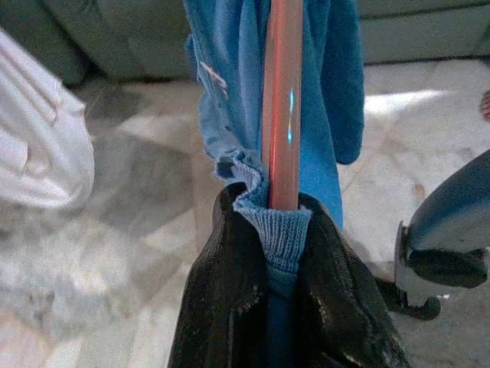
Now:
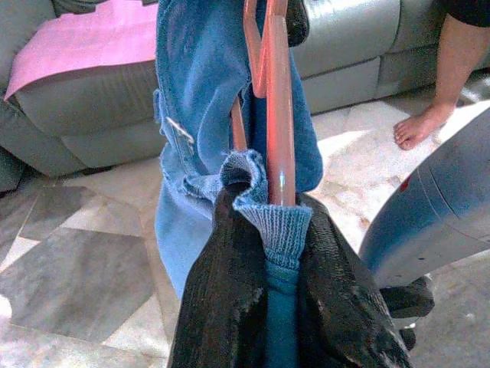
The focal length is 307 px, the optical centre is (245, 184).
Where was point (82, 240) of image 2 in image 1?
[134, 145]
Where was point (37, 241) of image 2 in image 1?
[95, 136]
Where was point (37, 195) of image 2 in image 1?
[99, 94]
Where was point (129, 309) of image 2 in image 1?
[167, 216]
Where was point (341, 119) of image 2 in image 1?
[423, 73]
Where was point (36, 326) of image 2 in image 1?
[87, 211]
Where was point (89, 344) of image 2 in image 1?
[129, 237]
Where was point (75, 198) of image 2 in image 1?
[132, 104]
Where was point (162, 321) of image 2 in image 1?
[195, 233]
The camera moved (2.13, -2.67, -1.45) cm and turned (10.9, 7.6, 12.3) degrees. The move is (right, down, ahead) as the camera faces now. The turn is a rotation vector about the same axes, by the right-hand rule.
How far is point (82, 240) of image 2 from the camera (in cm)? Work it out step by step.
In image 1: (134, 145)
Lens distortion: small
Without the rotation = (134, 145) rotated by (-10.9, -7.6, -12.3) degrees = (86, 233)
Shift in y = 233 − 240 = -7 px, too small to triangulate
Estimated depth ≈ 97.6 cm
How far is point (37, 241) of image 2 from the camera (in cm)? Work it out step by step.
In image 1: (95, 136)
Lens distortion: small
Without the rotation = (95, 136) rotated by (-10.9, -7.6, -12.3) degrees = (40, 233)
Shift in y = 233 − 241 = -8 px, too small to triangulate
Estimated depth ≈ 99.8 cm
